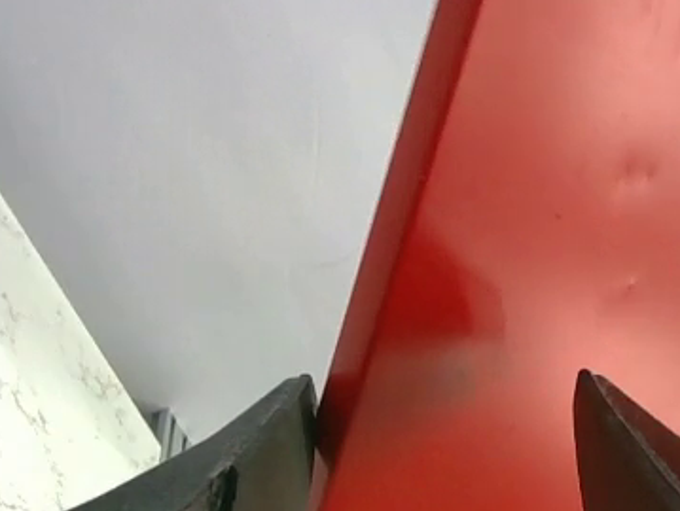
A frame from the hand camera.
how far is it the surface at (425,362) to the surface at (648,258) 60 millimeters
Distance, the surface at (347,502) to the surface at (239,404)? 741 millimeters
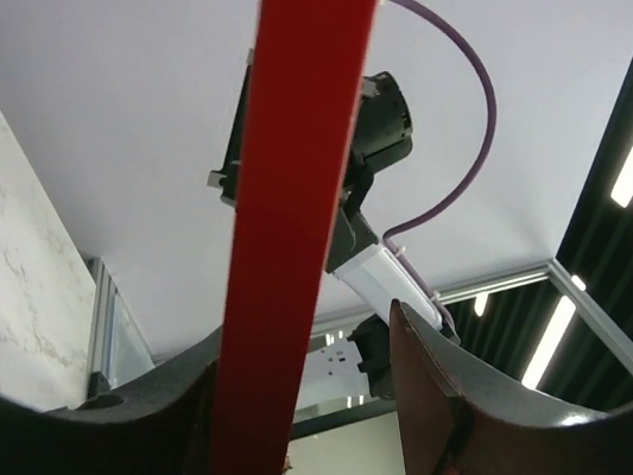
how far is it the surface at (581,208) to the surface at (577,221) 89 millimeters
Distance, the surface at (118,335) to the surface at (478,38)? 711 millimeters
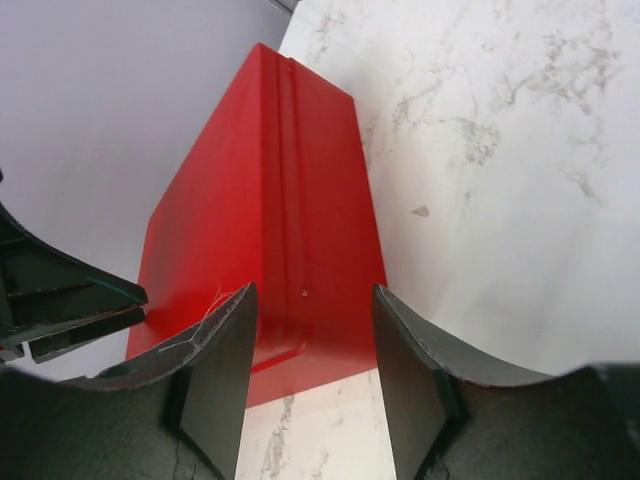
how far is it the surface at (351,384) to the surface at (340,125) 157 millimeters
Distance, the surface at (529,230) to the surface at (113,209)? 444 millimeters
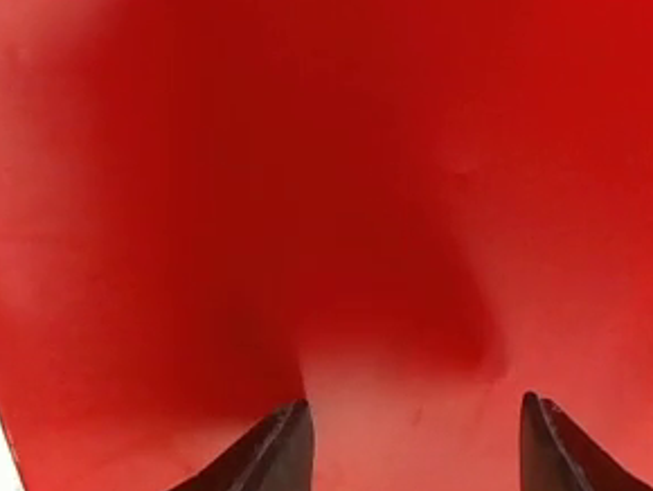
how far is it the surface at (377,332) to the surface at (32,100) 68 millimeters
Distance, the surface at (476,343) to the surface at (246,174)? 52 millimeters
